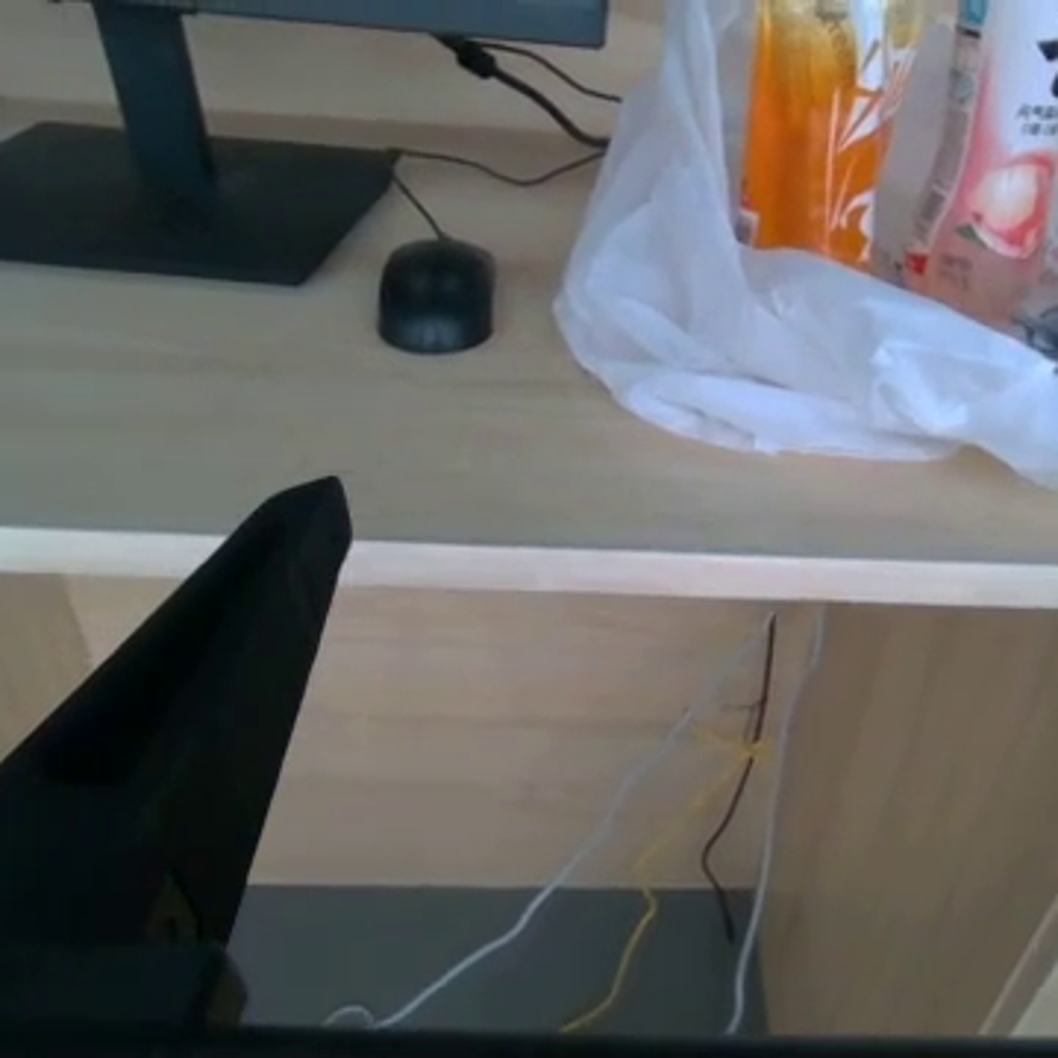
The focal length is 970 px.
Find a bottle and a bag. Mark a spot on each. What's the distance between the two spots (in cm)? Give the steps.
Bottle: at (839, 45), depth: about 37.0 cm
Bag: at (771, 354), depth: about 35.9 cm
Gap in the image plane: about 12.6 cm
Depth gap = 37.0 - 35.9 = 1.1 cm
Distance = sqrt(gap in the image plane^2 + depth gap^2) = sqrt(12.6^2 + 1.1^2) = 12.6 cm
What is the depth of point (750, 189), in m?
0.422
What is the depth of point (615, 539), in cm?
32.4
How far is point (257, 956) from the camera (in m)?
1.113
